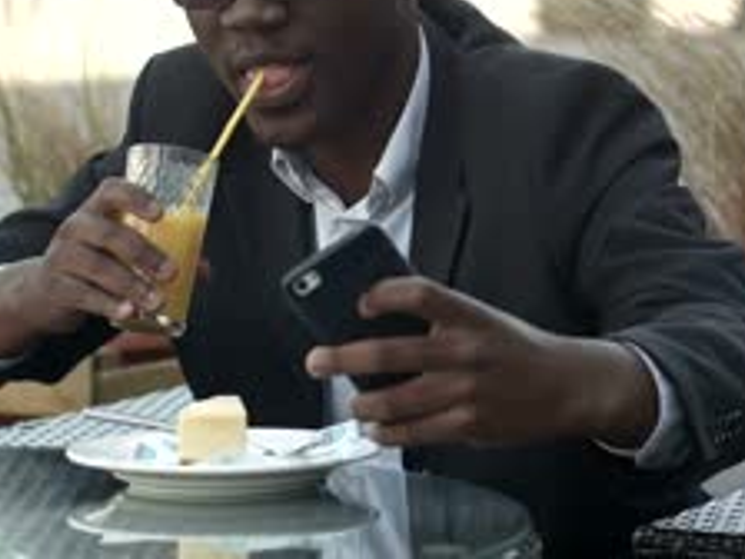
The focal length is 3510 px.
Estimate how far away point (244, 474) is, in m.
3.410
